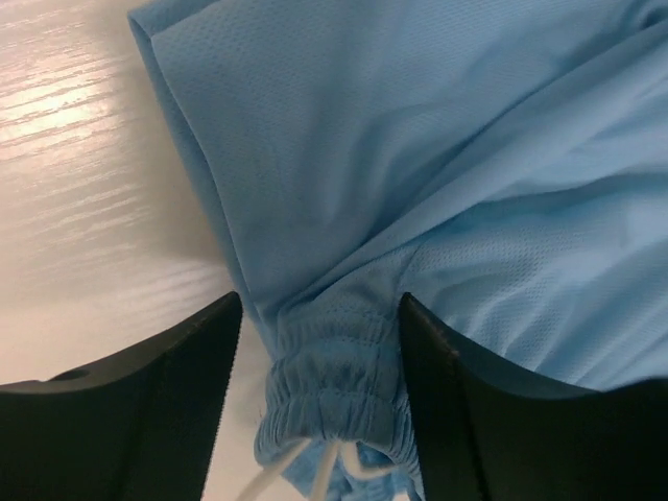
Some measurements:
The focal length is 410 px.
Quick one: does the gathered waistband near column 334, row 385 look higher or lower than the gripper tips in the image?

Lower

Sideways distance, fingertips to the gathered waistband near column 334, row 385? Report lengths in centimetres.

Right by 0.6cm

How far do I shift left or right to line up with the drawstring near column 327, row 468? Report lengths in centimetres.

Right by 0.4cm

